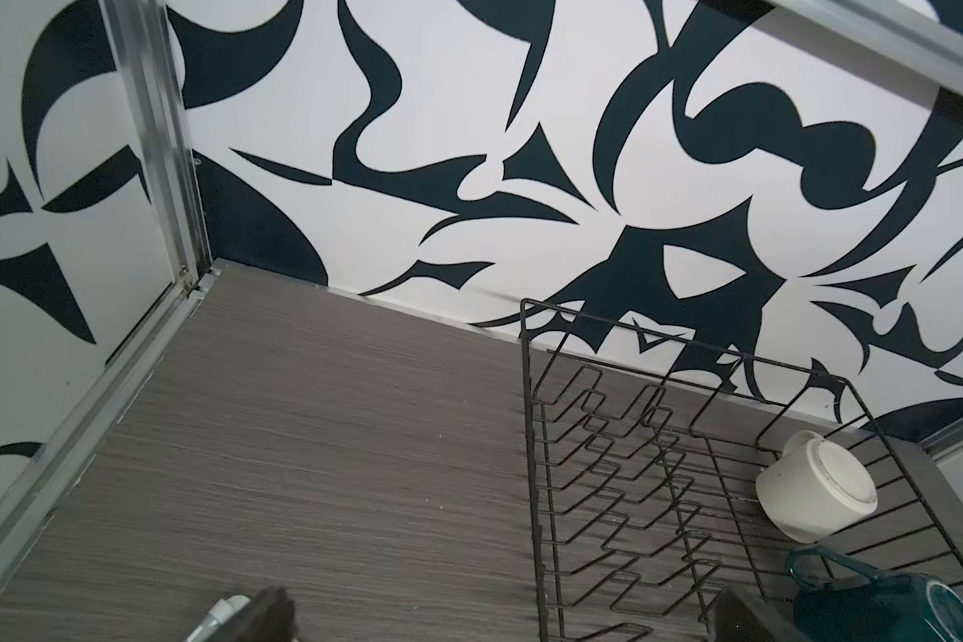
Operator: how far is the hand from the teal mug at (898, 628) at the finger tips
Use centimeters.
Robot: 43.9 cm.
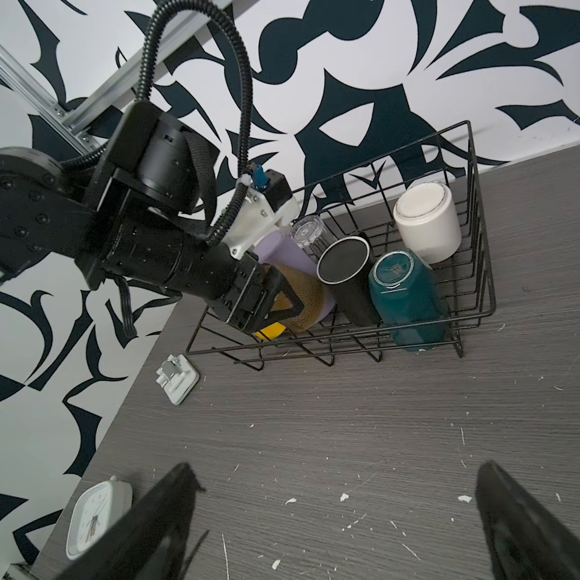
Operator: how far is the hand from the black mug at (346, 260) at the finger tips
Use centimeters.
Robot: 35.2 cm.
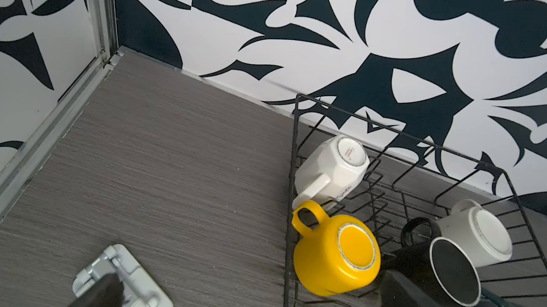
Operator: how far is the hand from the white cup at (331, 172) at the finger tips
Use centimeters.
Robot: 30.9 cm.
